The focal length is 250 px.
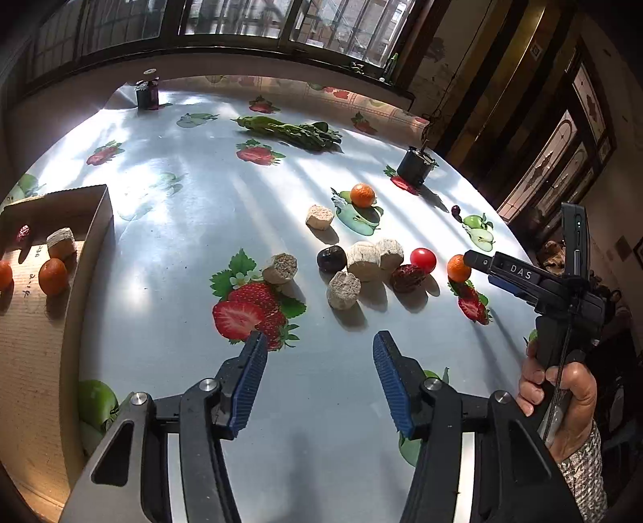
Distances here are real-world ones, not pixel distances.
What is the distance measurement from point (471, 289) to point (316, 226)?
22.3cm

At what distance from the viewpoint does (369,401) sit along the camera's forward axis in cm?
16.8

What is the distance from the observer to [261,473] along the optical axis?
0.115 m

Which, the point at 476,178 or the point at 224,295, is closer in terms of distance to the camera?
the point at 224,295

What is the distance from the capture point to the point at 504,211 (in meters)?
2.188

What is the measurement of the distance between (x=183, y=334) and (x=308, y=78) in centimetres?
125.2

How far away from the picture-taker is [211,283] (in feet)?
0.618

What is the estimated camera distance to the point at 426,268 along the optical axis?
259 millimetres

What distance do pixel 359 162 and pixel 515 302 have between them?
368 mm

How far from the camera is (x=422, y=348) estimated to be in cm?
21.3

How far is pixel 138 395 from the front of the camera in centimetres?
6.3

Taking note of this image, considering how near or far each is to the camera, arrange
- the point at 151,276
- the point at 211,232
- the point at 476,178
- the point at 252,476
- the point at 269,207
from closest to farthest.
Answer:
the point at 252,476 < the point at 151,276 < the point at 211,232 < the point at 269,207 < the point at 476,178

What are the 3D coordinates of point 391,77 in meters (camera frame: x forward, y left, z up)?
(1.010, -0.390, 1.068)

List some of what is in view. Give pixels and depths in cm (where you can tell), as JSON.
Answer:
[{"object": "small dark jar", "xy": [147, 95], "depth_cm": 34.9}, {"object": "red tomato", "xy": [423, 260], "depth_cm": 25.8}, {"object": "red date", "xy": [407, 277], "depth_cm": 23.4}, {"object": "dark plum", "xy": [330, 258], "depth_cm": 22.0}, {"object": "cardboard tray", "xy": [87, 258]}]

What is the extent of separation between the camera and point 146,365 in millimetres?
132

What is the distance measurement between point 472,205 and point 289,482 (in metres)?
0.537

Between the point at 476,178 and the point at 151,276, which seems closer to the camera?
the point at 151,276

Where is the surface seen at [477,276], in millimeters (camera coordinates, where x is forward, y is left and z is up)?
(315, -234, -8)
